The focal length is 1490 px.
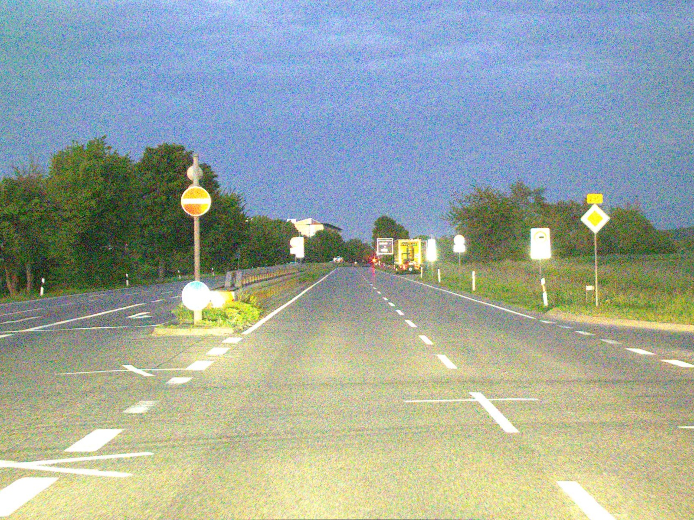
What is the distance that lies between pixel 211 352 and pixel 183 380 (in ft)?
16.1

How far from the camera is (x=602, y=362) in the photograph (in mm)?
22690

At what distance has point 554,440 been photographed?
12804 mm

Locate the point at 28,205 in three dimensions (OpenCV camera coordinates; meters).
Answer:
(-16.87, -2.89, 78.70)

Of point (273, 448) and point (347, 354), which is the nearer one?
point (273, 448)

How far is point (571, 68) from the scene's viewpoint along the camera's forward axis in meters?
41.1

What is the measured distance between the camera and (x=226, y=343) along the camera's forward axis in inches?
1019

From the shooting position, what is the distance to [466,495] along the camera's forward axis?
970 cm

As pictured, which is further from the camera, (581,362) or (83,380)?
(581,362)

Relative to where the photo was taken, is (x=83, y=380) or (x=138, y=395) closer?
(x=138, y=395)

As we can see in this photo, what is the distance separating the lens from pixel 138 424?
13.6m

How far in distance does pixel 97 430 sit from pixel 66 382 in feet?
18.3

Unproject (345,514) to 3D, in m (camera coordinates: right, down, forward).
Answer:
(-0.01, 1.52, 8.95)

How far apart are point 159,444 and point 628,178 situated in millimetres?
30648

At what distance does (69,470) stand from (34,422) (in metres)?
3.31

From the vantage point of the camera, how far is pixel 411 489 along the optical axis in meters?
9.96

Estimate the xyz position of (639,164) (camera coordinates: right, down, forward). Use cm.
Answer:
(806, -263, 4096)

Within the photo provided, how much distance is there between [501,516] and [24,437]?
17.0 feet

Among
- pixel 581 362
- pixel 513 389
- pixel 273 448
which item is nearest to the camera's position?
pixel 273 448

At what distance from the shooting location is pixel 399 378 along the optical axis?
19.4 metres

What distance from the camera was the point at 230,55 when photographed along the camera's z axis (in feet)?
99.6

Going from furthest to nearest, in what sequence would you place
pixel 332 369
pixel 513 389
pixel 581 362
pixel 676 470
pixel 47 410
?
pixel 581 362 → pixel 332 369 → pixel 513 389 → pixel 47 410 → pixel 676 470

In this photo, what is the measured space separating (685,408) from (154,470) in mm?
6985
